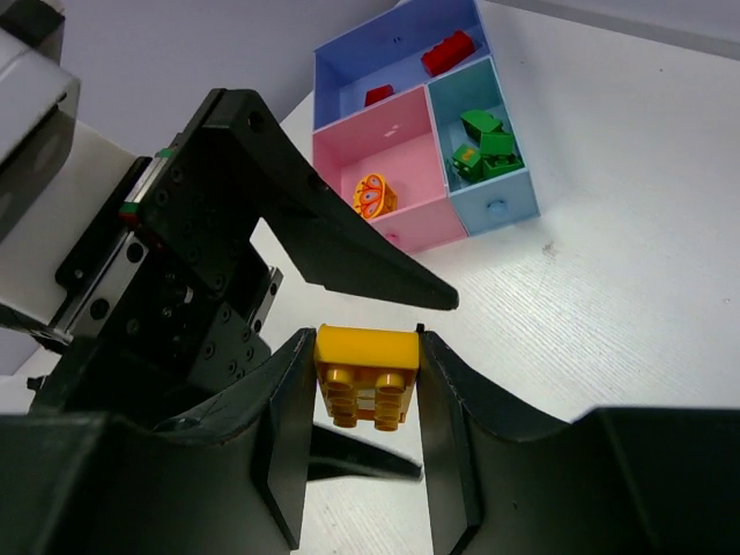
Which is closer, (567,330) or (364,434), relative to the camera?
(567,330)

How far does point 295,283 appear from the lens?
1.822ft

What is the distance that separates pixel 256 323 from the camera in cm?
20.7

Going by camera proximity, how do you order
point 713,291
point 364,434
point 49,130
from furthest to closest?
1. point 364,434
2. point 713,291
3. point 49,130

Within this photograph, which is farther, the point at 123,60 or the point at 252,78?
the point at 252,78

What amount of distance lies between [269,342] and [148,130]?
37.6cm

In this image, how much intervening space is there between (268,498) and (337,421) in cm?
9.4

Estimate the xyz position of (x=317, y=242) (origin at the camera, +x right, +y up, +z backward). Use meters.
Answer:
(-0.020, 0.014, -0.190)

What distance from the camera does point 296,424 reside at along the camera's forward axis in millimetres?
103

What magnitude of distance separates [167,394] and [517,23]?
24.89 inches

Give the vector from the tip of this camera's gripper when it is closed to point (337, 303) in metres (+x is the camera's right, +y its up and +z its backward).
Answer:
(-0.033, -0.010, -0.365)

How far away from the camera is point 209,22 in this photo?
2.060ft

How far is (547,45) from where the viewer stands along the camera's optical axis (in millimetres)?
544

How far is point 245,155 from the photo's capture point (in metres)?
0.156

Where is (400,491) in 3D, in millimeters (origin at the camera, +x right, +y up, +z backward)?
(30, -187, -392)

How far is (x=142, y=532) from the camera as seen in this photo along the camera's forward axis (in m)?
0.043

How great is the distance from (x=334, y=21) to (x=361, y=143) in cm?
29.6

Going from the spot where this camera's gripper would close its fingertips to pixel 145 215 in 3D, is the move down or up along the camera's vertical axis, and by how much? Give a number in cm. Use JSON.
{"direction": "up", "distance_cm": 3.9}

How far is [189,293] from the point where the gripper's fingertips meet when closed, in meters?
0.067

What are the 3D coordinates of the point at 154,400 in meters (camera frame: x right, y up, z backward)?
(-0.059, -0.035, -0.126)

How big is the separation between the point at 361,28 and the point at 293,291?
36.7cm

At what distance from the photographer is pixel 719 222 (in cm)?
37.3

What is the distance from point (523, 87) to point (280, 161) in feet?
1.513

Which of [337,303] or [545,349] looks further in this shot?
[337,303]

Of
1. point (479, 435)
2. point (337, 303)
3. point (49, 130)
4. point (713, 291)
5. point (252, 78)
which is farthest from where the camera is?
point (252, 78)

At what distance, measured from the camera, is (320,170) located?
547 millimetres

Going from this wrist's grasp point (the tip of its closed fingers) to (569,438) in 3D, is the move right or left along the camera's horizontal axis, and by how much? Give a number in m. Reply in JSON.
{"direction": "right", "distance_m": 0.018}
